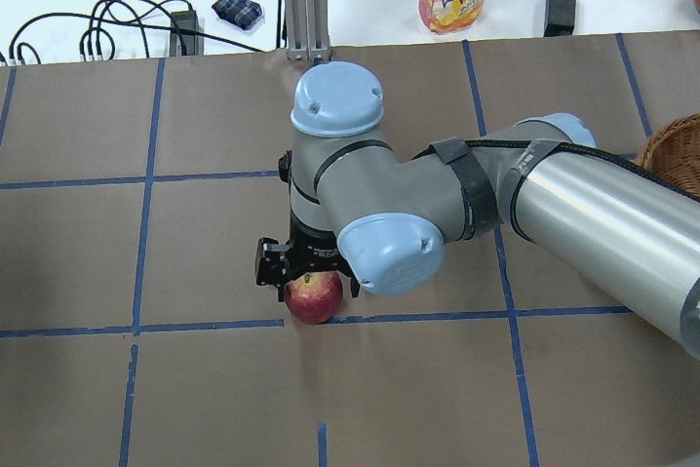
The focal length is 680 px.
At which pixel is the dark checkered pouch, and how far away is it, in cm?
(241, 13), 120.9 cm
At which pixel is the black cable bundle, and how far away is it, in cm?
(182, 23), 118.6 cm
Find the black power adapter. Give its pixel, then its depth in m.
(559, 19), 1.155 m
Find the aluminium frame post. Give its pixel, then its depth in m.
(307, 37), 1.028 m
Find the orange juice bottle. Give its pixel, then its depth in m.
(444, 7), 1.152 m
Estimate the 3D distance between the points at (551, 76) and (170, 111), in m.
0.58
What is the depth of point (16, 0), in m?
1.29
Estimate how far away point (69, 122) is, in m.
1.04
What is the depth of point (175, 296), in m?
0.91
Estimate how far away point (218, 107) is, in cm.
104.2
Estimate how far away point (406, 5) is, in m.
1.22
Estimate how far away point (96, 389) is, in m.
0.86
